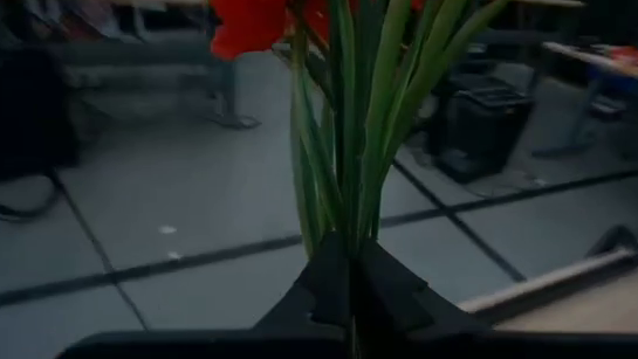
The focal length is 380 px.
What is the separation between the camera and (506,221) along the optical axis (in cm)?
216.4

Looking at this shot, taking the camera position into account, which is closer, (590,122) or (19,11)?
(19,11)

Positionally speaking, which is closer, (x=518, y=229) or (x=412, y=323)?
(x=412, y=323)

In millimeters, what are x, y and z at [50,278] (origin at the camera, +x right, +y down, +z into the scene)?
(-1072, 398, 1493)

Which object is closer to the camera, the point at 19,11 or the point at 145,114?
the point at 19,11

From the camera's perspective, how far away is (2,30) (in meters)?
2.019

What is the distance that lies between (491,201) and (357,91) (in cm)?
245.6

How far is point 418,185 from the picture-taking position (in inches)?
93.79

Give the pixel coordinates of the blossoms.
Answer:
[258,7]

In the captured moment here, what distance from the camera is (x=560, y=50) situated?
2.755m

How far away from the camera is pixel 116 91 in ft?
9.181

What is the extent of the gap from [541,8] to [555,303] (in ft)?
13.052

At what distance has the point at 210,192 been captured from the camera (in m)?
2.096

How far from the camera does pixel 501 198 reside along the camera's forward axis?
2368 mm

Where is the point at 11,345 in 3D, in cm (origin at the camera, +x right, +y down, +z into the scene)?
(-103.6, 56.0, 124.9)

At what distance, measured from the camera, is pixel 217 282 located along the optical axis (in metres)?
1.576

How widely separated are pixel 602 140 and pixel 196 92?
3519 mm

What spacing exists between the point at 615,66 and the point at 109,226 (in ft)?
10.152
